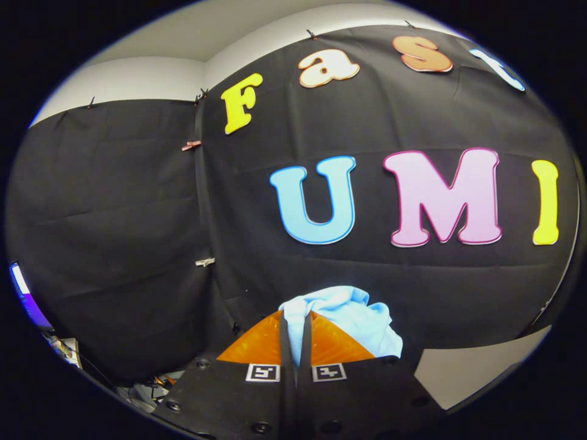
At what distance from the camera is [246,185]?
2.754ft

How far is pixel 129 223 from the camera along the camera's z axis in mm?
693

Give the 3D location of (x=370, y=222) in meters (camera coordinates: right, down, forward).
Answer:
(0.237, 0.006, 0.583)

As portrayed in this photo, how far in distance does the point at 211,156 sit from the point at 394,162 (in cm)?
86.5

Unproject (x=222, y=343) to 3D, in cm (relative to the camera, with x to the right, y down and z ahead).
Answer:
(-46.1, 90.0, 98.8)

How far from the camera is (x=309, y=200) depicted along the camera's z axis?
2.256ft

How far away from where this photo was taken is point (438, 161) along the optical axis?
43.1cm

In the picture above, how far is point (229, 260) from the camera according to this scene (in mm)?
1006

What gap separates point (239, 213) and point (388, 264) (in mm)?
664

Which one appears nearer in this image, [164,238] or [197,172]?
[164,238]

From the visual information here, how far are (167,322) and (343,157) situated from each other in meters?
1.186

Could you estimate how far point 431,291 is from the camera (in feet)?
1.609

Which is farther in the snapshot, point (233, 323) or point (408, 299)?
point (233, 323)

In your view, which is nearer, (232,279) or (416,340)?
(416,340)

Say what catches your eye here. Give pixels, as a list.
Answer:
- black cloth wall (115, 213)

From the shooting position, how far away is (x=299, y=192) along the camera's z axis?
70.3cm

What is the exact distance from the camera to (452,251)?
445 millimetres

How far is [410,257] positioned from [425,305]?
21.3cm
